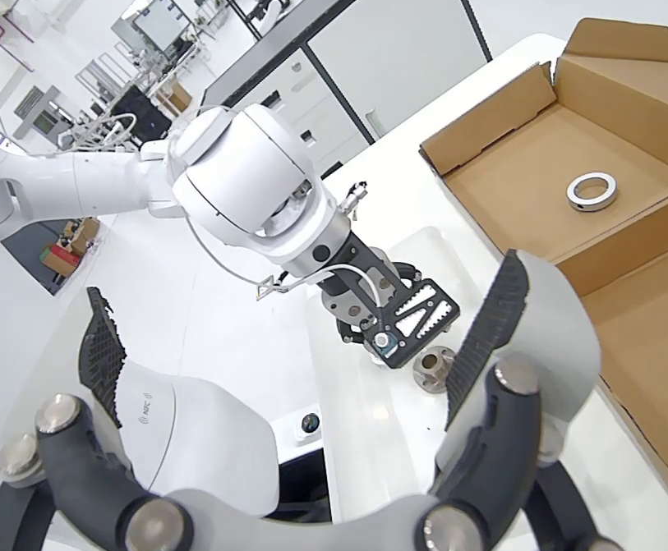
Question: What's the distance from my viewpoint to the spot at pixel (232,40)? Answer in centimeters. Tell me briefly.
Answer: The z-distance from the camera to the spot at pixel (232,40) is 473.6 cm.

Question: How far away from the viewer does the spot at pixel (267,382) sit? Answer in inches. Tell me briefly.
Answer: The spot at pixel (267,382) appears at a camera distance of 70.4 in.

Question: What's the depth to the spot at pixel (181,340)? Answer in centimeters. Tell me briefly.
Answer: The z-distance from the camera to the spot at pixel (181,340) is 249.7 cm.

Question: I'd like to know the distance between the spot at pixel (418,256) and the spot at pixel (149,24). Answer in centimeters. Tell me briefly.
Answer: Between the spot at pixel (418,256) and the spot at pixel (149,24), the distance is 612.2 cm.

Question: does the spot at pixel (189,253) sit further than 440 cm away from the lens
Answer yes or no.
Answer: no

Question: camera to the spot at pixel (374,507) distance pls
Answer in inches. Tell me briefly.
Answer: The depth of the spot at pixel (374,507) is 16.3 in.

